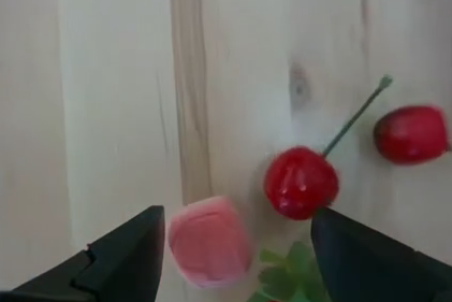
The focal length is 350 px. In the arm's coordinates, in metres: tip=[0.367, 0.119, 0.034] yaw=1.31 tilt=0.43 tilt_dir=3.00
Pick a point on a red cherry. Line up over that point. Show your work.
Red cherry: pixel (302, 178)
Going straight down, the gripper lands at: (239, 219)
Offset right in the picture: about 0.022 m
Offset up in the picture: about 0.014 m
Picture right, in the arm's axes = (cos(yaw), sin(yaw)) = (cos(1.31), sin(1.31)) = (0.258, 0.966)
Picture up, in the arm's axes = (-sin(yaw), cos(yaw)) = (-0.966, 0.258)
Move = offset right * picture right + offset up * picture up = 0.022 * (0.258, 0.966) + 0.014 * (-0.966, 0.258) = (-0.008, 0.025) m
Goal = tip + move = (0.367, 0.119) + (-0.008, 0.025) = (0.359, 0.144) m
Distance to move = sqrt((-0.008)^2 + 0.025^2) = 0.026 m
Lined up before moving (within 0.02 m)? 0.026 >= 0.02, so no
